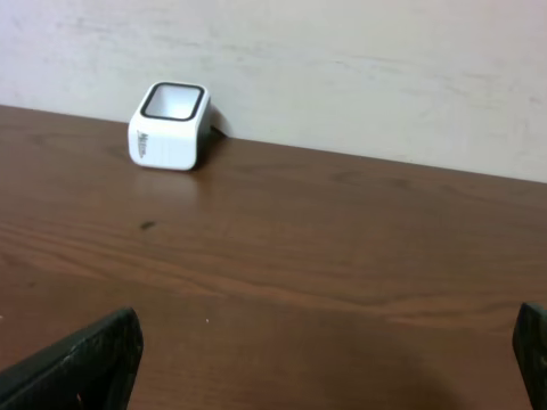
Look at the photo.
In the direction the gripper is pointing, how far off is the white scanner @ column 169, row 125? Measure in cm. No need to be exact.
39
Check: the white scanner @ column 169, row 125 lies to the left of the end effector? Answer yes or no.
yes
